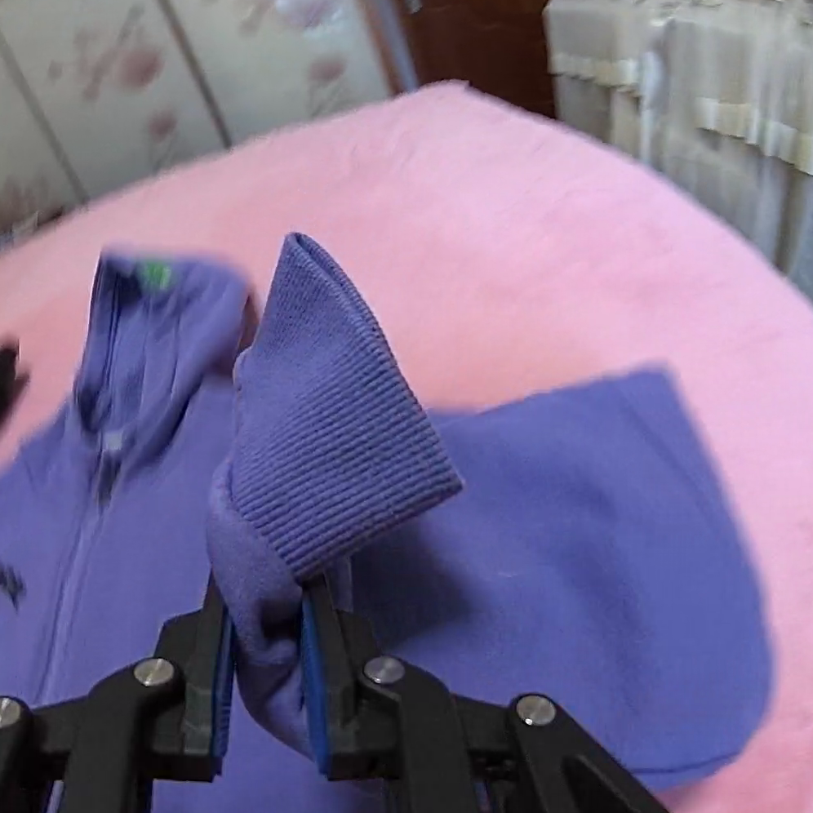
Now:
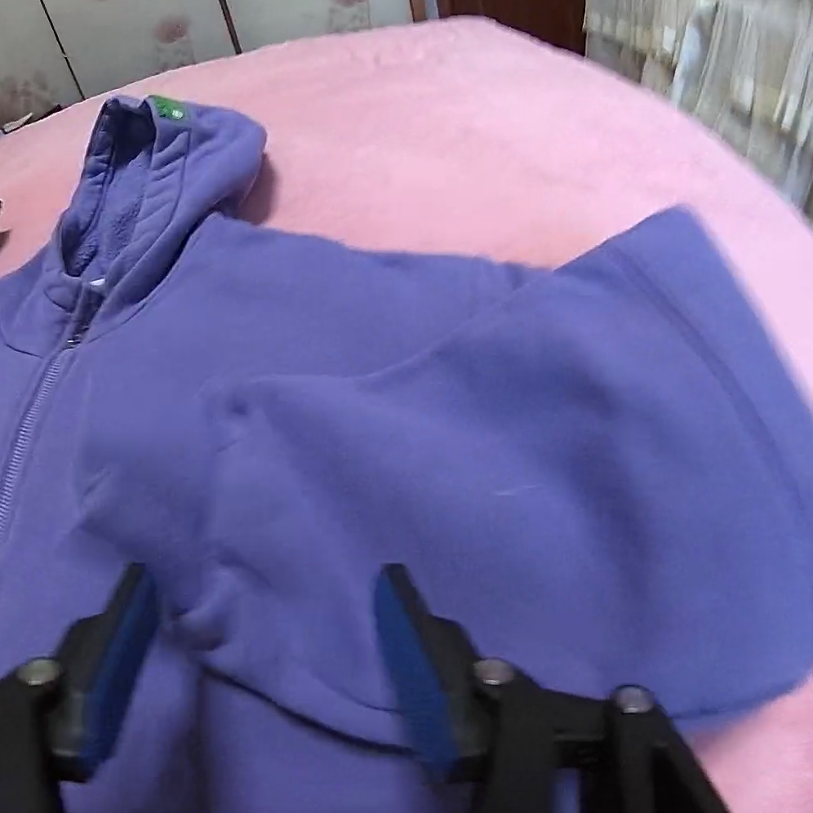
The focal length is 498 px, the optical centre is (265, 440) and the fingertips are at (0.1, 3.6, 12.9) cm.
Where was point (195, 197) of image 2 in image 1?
[190, 362]
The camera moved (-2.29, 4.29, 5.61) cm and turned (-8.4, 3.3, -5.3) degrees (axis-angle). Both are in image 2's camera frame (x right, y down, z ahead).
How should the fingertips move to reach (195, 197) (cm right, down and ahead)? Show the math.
Match in image 1: (190, 362)
Lens distortion: too large to triangulate
Depth ~ 29.2 cm
Right of the camera ~ -4.5 cm
Down from the camera ~ -15.7 cm
From the fingertips = (right, down, depth) - fingertips = (-4.5, -15.7, 29.2) - (0.1, 3.6, 12.9) = (-4.6, -19.3, 16.3) cm
Between the fingers? no
